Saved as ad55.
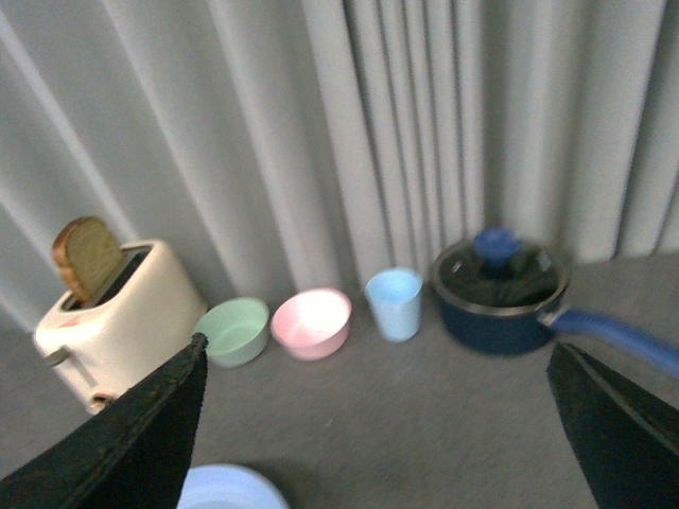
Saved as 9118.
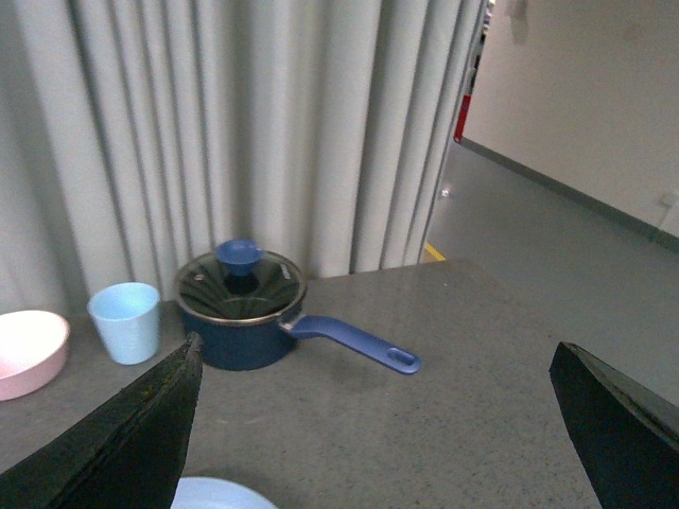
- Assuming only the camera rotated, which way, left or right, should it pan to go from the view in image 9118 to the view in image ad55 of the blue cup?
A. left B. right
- A
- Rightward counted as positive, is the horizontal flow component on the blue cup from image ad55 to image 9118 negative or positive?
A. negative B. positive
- A
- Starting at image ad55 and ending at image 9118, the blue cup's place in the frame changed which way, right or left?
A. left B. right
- A
